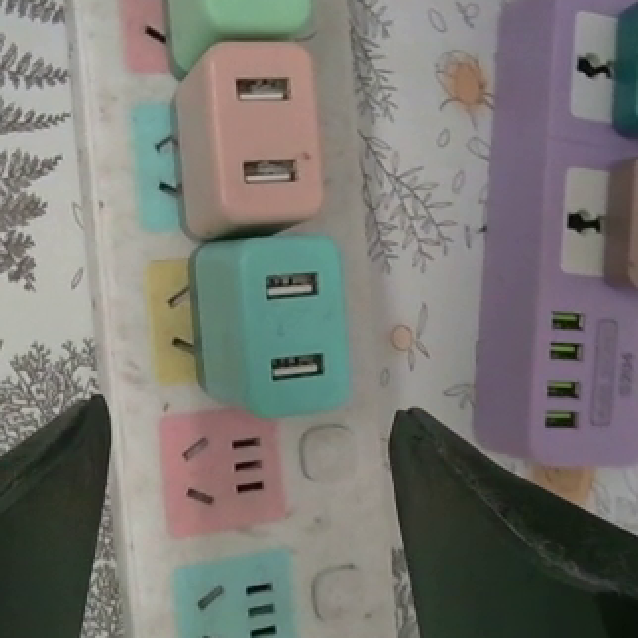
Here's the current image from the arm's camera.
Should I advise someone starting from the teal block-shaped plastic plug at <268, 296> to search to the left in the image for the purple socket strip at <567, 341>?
no
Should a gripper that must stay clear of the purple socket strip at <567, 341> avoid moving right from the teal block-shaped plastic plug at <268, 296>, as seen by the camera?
yes
